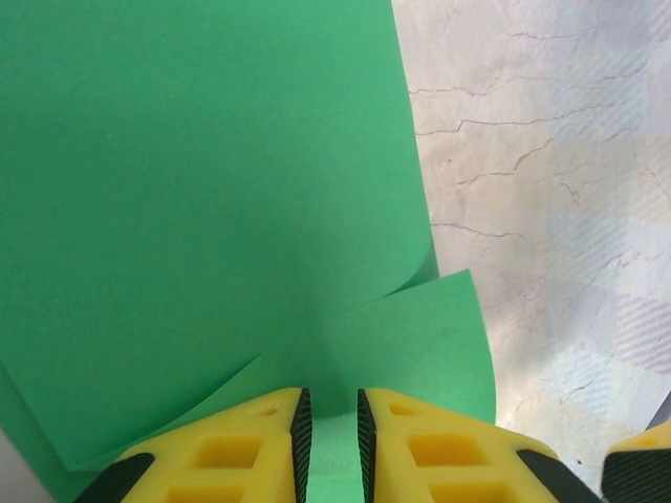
<question>Find the distance between pixel (x=526, y=395) and the camera. Report lengths in inches. Tell me briefly.</question>
<answer>The estimated depth of pixel (x=526, y=395) from the camera is 6.9 in.</answer>
<question>Identify whichever of pixel (x=371, y=168) and the paper at (x=210, y=189) lies farther from the camera. Tell me briefly.</question>
<answer>From the camera's viewpoint, the farther of pixel (x=371, y=168) and the paper at (x=210, y=189) is pixel (x=371, y=168).</answer>
<question>the depth at pixel (x=293, y=127), in inches? Tell me briefly.</question>
<answer>Pixel (x=293, y=127) sits 3.2 in from the camera.</answer>
<question>Camera-to-pixel (x=179, y=129) range, in inches? Tell me briefly.</question>
<answer>Relative to the camera, pixel (x=179, y=129) sits at a depth of 2.7 in.</answer>
<question>How far is it from pixel (x=293, y=127) over to the paper at (x=210, y=189), in inches? Tell me briefly.</question>
<answer>The distance separating pixel (x=293, y=127) and the paper at (x=210, y=189) is roughly 0.8 in.</answer>
<question>How far from the camera would you say pixel (x=477, y=61) is, in inches? Tell me briefly.</question>
<answer>From the lens, pixel (x=477, y=61) is about 4.6 in away.</answer>
